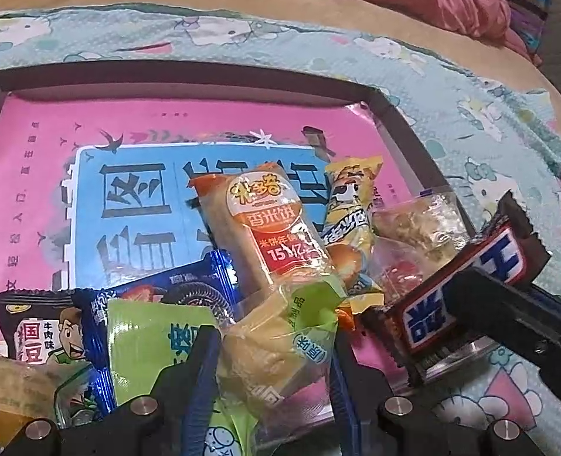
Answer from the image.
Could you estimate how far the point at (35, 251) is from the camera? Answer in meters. 0.145
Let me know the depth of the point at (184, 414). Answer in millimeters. 74
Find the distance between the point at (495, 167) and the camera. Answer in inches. 13.3
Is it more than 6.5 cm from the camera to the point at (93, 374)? yes
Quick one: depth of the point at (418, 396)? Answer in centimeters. 17.2
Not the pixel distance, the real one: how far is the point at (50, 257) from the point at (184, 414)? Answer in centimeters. 11.7
